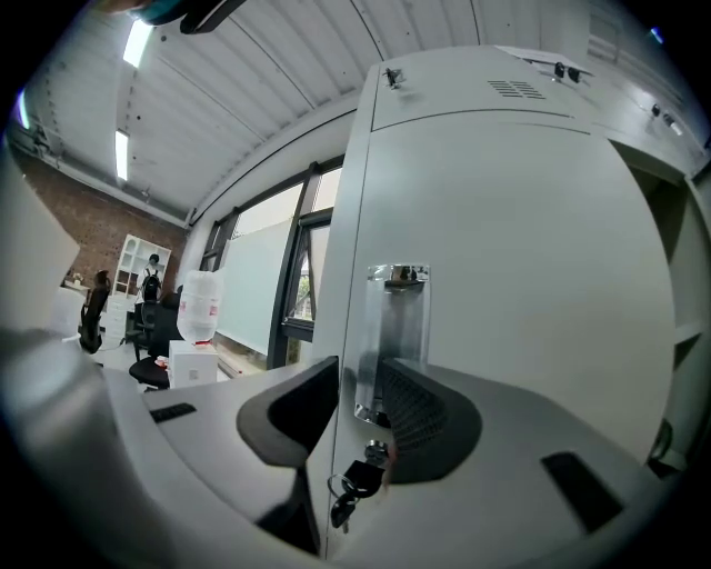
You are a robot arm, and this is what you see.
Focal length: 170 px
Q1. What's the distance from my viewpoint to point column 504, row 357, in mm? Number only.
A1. 72

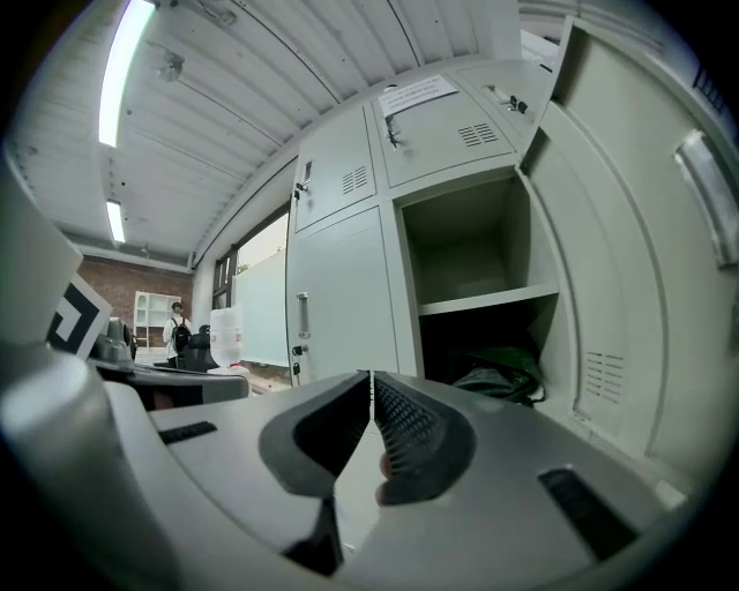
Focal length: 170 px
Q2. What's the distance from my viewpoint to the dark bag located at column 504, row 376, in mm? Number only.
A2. 266

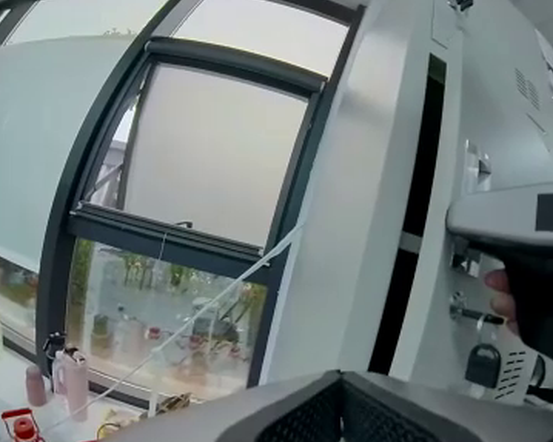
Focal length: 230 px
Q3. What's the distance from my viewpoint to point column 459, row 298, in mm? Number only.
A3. 131

